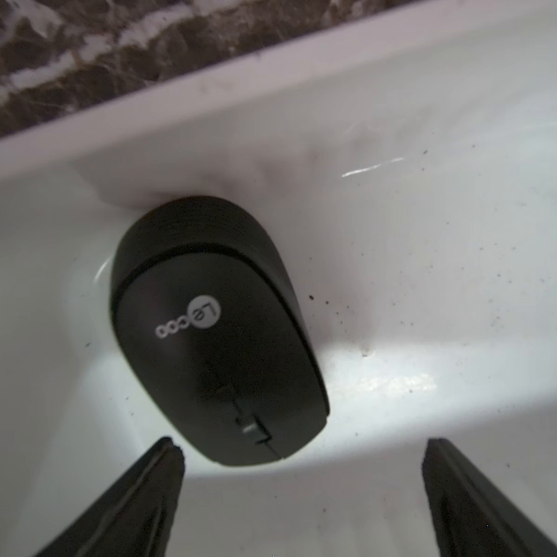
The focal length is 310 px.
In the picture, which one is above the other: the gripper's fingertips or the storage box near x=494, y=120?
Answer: The storage box near x=494, y=120.
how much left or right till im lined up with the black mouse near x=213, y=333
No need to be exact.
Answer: Left 3 cm.
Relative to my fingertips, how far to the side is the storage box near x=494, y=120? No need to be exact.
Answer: Right 7 cm.
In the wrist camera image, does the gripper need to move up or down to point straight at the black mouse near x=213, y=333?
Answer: Up.
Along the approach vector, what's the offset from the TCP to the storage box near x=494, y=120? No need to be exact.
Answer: 6 cm.
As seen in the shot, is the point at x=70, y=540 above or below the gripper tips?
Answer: Below.
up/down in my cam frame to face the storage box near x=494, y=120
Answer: Up.
